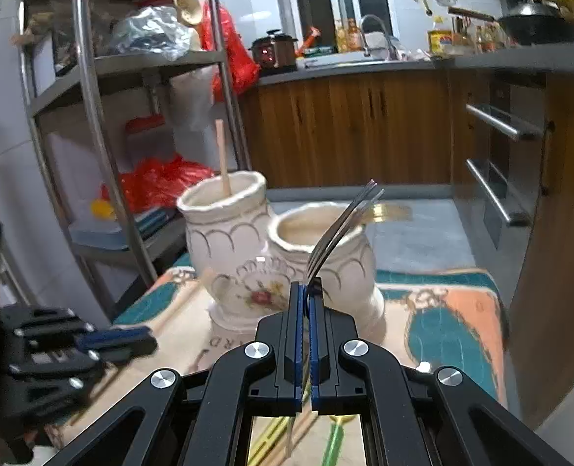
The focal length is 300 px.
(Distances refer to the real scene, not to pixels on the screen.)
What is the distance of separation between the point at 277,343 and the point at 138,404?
0.145ft

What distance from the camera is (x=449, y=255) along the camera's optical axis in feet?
3.733

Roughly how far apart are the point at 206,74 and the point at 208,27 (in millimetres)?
474

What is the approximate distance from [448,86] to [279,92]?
36.28 inches

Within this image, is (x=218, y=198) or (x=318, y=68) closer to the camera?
(x=218, y=198)

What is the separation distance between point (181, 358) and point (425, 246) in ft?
3.927

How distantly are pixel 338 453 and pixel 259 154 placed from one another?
175.8cm

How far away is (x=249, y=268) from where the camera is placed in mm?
249

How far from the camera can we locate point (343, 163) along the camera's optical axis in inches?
65.14

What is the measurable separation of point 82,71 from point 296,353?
2.084ft

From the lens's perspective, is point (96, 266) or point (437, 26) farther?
point (437, 26)

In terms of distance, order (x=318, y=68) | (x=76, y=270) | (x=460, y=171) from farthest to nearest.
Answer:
(x=318, y=68), (x=460, y=171), (x=76, y=270)

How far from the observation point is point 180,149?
122.2 cm

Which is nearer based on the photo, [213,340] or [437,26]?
[213,340]

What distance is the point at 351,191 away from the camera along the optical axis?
1725 millimetres

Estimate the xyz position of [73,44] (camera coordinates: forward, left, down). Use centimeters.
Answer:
(46.9, 51.3, -42.4)

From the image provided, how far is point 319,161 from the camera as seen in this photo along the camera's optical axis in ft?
5.569

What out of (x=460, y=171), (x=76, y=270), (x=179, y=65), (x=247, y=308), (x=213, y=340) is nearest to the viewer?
(x=247, y=308)

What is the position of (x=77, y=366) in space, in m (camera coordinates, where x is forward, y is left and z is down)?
(0.143, 0.132, 0.085)

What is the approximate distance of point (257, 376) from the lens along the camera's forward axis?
0.248ft

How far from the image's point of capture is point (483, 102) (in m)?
0.776

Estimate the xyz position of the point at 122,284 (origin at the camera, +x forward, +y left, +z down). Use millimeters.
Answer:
(948, 584, 189)

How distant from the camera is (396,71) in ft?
4.279
